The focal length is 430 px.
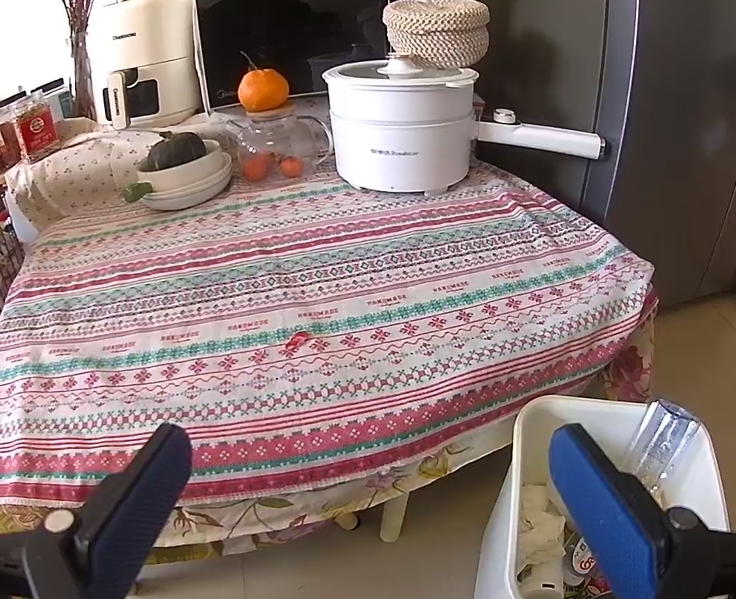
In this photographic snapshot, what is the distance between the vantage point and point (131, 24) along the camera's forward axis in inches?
22.46

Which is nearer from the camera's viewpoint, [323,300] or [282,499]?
[282,499]

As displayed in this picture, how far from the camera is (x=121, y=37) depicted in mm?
579

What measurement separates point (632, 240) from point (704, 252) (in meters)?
0.259

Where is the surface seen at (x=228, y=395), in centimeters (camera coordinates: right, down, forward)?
(-10.9, 7.5, 31.6)

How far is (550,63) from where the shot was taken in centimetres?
62.1

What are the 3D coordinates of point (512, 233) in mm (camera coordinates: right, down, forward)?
(176, -82, 496)

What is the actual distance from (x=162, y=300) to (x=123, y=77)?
473mm

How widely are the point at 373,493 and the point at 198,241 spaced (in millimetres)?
373

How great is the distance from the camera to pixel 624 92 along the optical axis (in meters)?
0.475

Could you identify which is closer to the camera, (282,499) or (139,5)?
(282,499)

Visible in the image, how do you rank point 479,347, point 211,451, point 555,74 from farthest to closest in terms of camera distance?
point 555,74
point 479,347
point 211,451

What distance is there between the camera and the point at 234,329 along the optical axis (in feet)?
1.240

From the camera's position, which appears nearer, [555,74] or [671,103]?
[671,103]

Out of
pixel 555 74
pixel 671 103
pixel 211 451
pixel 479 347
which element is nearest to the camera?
pixel 211 451

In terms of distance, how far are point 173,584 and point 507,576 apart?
43.2cm

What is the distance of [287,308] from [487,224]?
0.271m

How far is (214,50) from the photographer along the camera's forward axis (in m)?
0.588

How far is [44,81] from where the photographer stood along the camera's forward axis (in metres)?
0.680

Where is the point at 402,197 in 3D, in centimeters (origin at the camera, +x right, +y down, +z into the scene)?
(4.7, -14.1, 57.8)

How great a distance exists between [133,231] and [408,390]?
1.526 ft

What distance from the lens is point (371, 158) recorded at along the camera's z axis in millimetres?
548

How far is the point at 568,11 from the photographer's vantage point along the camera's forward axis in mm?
517
